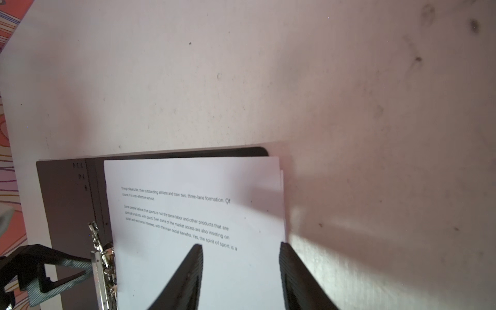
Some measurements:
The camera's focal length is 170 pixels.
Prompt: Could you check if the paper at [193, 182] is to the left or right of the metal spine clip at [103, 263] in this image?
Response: Right

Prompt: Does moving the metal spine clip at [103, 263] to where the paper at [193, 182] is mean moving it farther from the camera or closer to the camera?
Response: Closer

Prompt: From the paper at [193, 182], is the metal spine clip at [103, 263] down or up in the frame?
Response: Down

